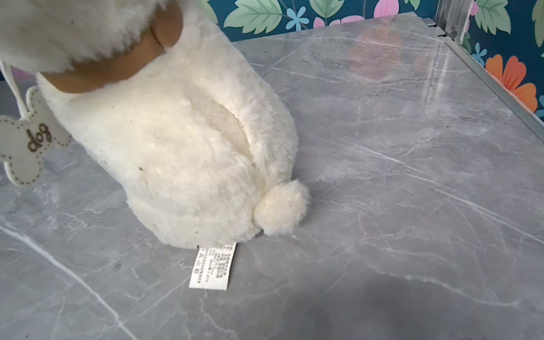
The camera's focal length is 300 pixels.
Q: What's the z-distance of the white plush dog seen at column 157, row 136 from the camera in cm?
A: Seen from the camera, the white plush dog seen at column 157, row 136 lies at a depth of 14.8 centimetres.
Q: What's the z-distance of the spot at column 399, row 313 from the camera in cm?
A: Seen from the camera, the spot at column 399, row 313 lies at a depth of 16.4 centimetres.
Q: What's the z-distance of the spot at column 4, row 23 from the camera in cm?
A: Seen from the camera, the spot at column 4, row 23 lies at a depth of 10.3 centimetres.
